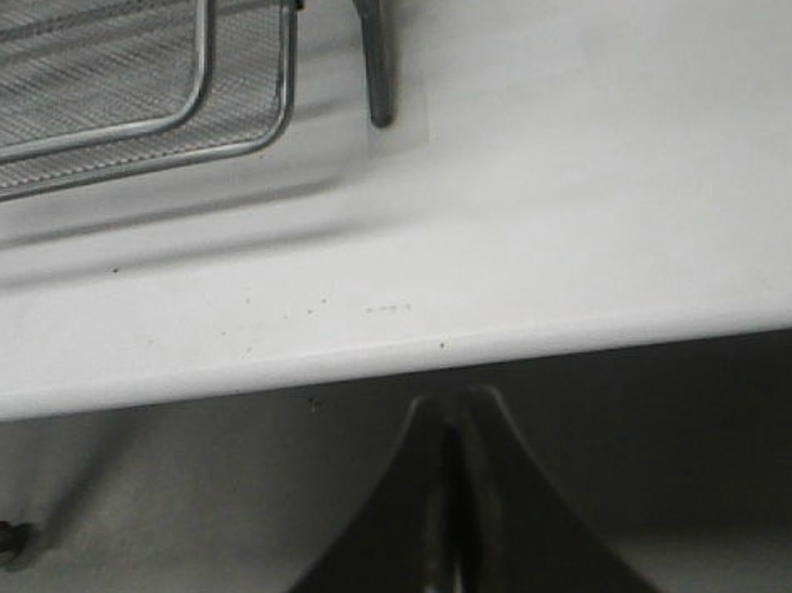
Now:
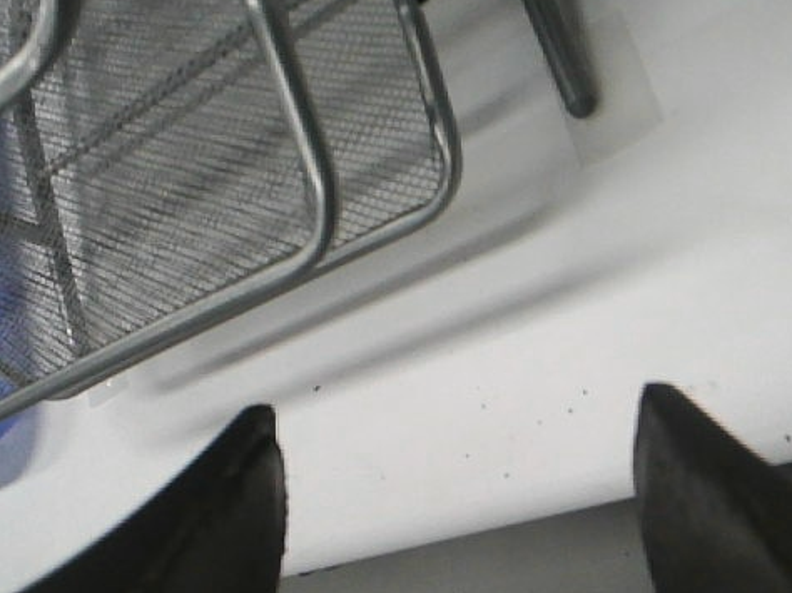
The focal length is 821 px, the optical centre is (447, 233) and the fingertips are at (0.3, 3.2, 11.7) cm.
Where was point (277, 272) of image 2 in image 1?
[138, 128]
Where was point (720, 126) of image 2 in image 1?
[461, 154]
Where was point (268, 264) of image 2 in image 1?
[129, 121]
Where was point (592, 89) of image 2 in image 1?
[391, 111]
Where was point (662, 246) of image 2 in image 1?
[404, 218]
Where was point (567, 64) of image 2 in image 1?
[379, 91]
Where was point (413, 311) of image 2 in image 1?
[215, 228]
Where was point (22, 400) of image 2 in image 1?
out of view
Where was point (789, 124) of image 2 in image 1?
[501, 163]
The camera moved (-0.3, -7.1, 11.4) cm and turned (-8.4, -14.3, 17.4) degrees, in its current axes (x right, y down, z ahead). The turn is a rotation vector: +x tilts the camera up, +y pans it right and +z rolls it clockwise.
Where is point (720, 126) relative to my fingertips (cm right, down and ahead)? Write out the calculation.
In image 1: (461, 154)
Lens distortion: small
With the camera's turn undone = (461, 154) rotated by (8.4, 14.3, -17.4) degrees = (626, -6)
Shift in y = -6 - 126 = -132 px
Pixels from centre = -6 - 233 = -239 px
Depth = (focal length * move down - pixels from centre * move ahead) / shift = (821 * (-7.1) - (-239) * 11.4) / (-132) = (-5829.1 - (-2724.6)) / (-132) = -3104.5 / (-132) = 23.5 cm
Right of the camera = (x - centre x) * depth / focal length = (720 - 447) * 23.5 / 821 = 7.8 cm
Down from the camera = (y - centre y) * depth / focal length = (126 - 233) * 23.5 / 821 = -3.1 cm
From the fingertips = (right, down, depth) - fingertips = (7.8, -3.1, 23.5) - (0.3, 3.2, 11.7) = (7.5, -6.3, 11.8) cm
If I closed now, would that point be between the fingertips? no
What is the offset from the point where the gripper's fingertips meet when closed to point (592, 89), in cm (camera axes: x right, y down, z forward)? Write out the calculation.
In image 1: (391, 111)
Lens distortion: small
With the camera's turn undone = (391, 111) rotated by (8.4, 14.3, -17.4) degrees = (542, -24)
Shift in y = -24 - 89 = -113 px
Pixels from centre = -24 - 233 = -257 px
Depth = (focal length * move down - pixels from centre * move ahead) / shift = (821 * (-7.1) - (-257) * 11.4) / (-113) = (-5829.1 - (-2929.8)) / (-113) = -2899.3 / (-113) = 25.7 cm
Right of the camera = (x - centre x) * depth / focal length = (592 - 447) * 25.7 / 821 = 4.5 cm
Down from the camera = (y - centre y) * depth / focal length = (89 - 233) * 25.7 / 821 = -4.5 cm
From the fingertips = (right, down, depth) - fingertips = (4.5, -4.5, 25.7) - (0.3, 3.2, 11.7) = (4.2, -7.7, 14.0) cm
If I closed now, would that point be between the fingertips? no
